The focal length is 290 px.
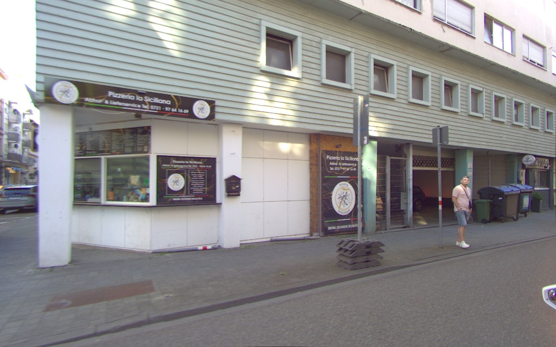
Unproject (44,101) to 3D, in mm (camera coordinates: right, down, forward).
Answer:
(-4294, -1298, 5188)

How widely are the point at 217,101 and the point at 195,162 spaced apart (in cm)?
152

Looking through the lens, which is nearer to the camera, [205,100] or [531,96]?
[205,100]

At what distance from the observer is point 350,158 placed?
907cm

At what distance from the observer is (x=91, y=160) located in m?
7.69

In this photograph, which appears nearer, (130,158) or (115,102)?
(115,102)

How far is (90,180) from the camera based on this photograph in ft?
25.1

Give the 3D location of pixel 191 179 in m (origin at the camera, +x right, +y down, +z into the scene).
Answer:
(-2.14, 0.08, 6.91)

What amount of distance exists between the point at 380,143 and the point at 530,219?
660 centimetres

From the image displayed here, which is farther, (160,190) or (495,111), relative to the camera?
(495,111)

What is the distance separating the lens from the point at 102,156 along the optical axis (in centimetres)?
702

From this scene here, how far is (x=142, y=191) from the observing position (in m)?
6.81

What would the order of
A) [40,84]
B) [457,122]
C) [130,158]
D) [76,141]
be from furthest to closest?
[457,122] → [130,158] → [76,141] → [40,84]

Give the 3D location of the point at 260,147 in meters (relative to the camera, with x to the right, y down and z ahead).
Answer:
(-0.55, -0.73, 7.81)

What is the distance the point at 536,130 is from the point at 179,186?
726 inches

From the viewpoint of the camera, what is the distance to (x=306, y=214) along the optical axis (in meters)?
8.55

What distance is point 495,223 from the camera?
1075 centimetres

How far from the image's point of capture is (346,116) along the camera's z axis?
8.54 m

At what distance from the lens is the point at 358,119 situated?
5.22m

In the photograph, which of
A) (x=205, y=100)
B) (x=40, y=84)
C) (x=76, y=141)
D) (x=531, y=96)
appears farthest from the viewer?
(x=531, y=96)

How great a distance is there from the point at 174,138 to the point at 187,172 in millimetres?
820

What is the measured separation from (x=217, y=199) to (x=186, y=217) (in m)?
0.85

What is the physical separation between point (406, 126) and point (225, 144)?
6.52 meters
